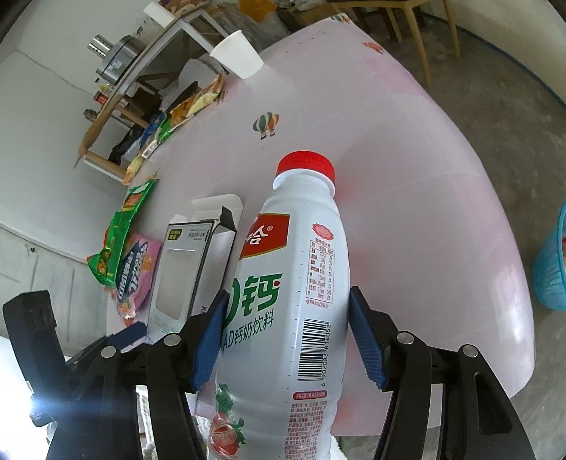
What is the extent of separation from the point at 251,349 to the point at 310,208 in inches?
2.77

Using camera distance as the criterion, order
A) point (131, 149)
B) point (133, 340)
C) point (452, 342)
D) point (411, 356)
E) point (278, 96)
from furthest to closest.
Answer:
point (131, 149) → point (278, 96) → point (133, 340) → point (452, 342) → point (411, 356)

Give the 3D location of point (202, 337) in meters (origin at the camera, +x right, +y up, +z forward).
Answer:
(-0.031, -0.040, 0.077)

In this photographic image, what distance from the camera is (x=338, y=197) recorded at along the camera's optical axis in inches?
6.32

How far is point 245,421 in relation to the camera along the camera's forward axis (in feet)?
0.231

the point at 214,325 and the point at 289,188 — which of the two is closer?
the point at 214,325

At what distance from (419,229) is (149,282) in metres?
0.301

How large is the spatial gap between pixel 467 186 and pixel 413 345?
11.0 cm

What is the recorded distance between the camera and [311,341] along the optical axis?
8.4 centimetres

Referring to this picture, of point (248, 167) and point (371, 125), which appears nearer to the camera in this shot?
point (371, 125)

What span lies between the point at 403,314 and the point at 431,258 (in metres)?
0.035

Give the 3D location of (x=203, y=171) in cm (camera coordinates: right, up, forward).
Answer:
(-10.5, 7.7, 28.7)

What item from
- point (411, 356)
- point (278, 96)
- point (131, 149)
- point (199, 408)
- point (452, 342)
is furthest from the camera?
point (131, 149)

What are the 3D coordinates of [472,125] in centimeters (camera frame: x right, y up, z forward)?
(60.1, 34.4, 50.5)

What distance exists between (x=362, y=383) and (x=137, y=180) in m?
0.602

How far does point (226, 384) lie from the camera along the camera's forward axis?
8.2 cm

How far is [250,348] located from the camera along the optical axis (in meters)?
0.084

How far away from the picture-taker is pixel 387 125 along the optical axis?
0.521 ft

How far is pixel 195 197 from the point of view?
0.897 ft

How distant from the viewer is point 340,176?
0.546ft

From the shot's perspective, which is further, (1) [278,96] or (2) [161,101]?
(2) [161,101]

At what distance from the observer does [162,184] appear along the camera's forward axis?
0.362 meters

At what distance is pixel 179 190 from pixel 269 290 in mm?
273
